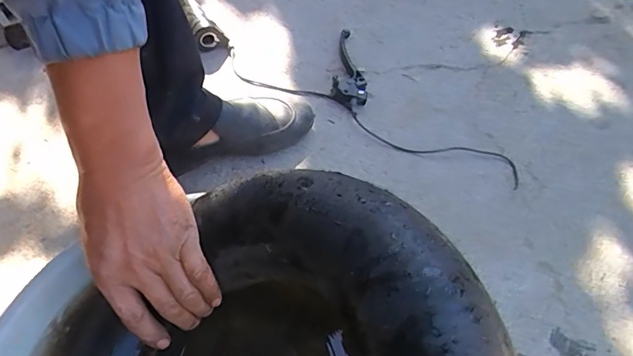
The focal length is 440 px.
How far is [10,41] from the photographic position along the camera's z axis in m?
0.673

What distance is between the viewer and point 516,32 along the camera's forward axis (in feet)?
2.692

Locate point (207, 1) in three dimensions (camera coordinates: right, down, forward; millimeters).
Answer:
(-199, -319, 794)

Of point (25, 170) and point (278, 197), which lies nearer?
point (278, 197)

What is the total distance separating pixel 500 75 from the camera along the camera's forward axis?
75.9 centimetres

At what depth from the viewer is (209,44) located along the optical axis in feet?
2.356

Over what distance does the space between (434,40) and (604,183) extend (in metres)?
0.352

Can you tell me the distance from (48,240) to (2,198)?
101 millimetres

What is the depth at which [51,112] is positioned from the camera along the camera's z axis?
637 millimetres

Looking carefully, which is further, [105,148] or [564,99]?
[564,99]

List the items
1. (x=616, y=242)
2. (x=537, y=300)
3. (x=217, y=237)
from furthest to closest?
1. (x=616, y=242)
2. (x=537, y=300)
3. (x=217, y=237)

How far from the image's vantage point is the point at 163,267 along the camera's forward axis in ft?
1.071

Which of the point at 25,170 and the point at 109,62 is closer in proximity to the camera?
the point at 109,62

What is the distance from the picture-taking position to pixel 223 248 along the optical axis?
340mm

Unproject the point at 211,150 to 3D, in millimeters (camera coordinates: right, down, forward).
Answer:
(-137, -35, 563)

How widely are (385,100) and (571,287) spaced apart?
0.362 metres

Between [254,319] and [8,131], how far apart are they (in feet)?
1.550

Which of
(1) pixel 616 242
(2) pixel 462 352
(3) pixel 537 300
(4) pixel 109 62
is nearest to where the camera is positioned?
(2) pixel 462 352

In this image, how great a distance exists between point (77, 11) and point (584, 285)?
60.4 centimetres

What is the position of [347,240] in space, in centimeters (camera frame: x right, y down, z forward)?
(1.9, 4.0, 27.7)

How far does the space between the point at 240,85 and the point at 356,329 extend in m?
0.524

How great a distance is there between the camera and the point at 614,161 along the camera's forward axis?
681 millimetres

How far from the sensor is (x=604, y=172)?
0.666 metres
